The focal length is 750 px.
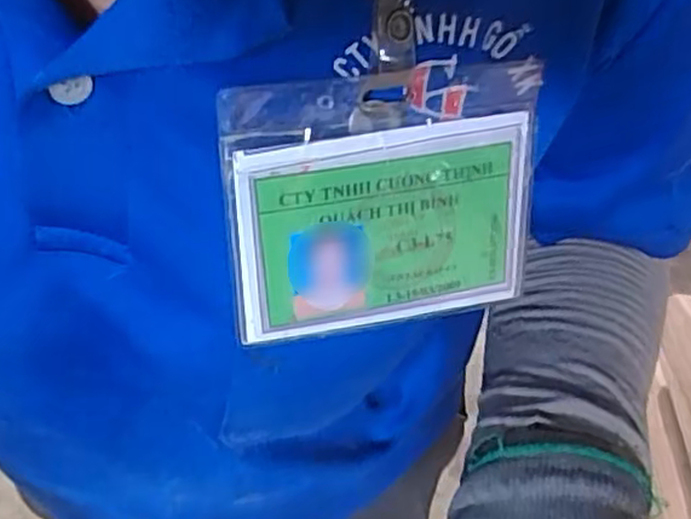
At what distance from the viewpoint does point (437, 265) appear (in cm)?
25.1

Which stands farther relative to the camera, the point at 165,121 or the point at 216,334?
the point at 216,334

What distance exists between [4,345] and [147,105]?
100 millimetres

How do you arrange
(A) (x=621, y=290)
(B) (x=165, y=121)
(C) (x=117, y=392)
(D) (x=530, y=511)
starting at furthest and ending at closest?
(A) (x=621, y=290), (C) (x=117, y=392), (D) (x=530, y=511), (B) (x=165, y=121)

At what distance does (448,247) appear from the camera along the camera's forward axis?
0.25 metres

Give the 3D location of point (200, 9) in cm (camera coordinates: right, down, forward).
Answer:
(-3.6, -6.3, 18.8)

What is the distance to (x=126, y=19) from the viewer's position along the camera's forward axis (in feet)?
0.62

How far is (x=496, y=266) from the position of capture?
25.8 cm

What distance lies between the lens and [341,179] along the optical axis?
227 mm

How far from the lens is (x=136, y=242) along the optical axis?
9.05 inches

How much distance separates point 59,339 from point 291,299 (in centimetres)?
8.0

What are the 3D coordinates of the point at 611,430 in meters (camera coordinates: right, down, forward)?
(0.093, 0.060, 0.263)

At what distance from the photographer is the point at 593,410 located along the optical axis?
10.58 inches

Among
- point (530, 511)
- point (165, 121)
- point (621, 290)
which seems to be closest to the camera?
point (165, 121)

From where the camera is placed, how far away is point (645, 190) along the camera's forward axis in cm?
31.2

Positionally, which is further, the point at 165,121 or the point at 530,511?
the point at 530,511

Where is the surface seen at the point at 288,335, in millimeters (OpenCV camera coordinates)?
(-18, 25, 244)

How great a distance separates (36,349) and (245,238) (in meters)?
0.08

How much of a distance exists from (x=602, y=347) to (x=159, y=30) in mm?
209

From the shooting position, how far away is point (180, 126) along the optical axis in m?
0.21

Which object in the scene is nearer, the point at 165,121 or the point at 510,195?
the point at 165,121

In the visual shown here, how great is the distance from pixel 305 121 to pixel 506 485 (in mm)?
133

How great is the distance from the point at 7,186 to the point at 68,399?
86mm
